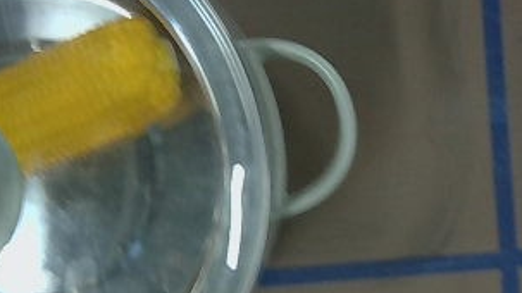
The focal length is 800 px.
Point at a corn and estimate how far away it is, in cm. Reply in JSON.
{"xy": [78, 92], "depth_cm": 34.0}
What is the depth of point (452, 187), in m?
0.428
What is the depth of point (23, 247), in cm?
39.7
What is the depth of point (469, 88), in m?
0.427
